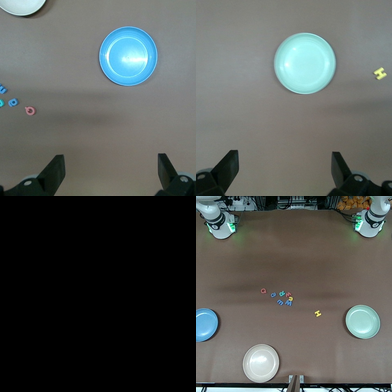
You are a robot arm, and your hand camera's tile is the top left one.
Lining the jaws up with the blue plate seen at x=128, y=55 requires a translation of 37 mm right and 164 mm up.
Projected onto the approach axis, the distance from the fingertips to the blue plate seen at x=128, y=55 comes to 411 mm.
